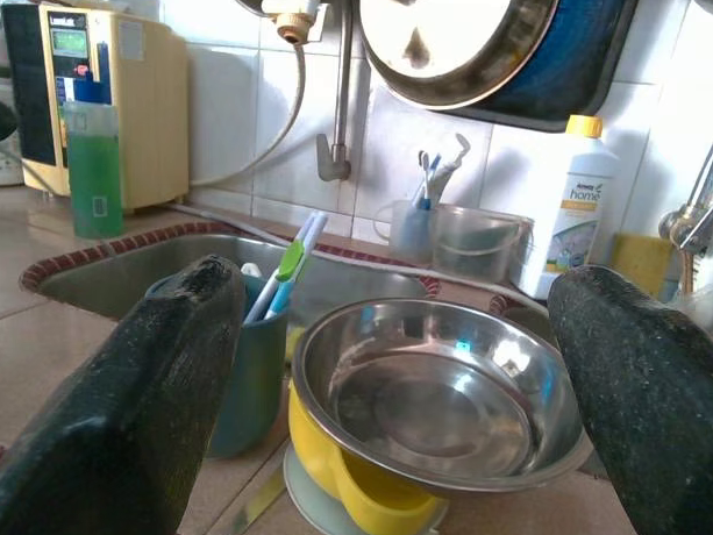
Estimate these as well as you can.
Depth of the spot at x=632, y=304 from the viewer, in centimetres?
Around 7.5 centimetres.

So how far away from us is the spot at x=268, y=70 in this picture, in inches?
29.0 inches, roughly.

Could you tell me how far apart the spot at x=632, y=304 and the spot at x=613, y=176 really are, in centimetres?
It comes to 54.1 centimetres.

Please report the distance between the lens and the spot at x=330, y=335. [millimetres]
Depth: 264 millimetres.

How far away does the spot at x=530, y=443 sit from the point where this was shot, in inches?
Close to 8.5 inches.

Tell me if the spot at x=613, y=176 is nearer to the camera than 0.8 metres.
yes

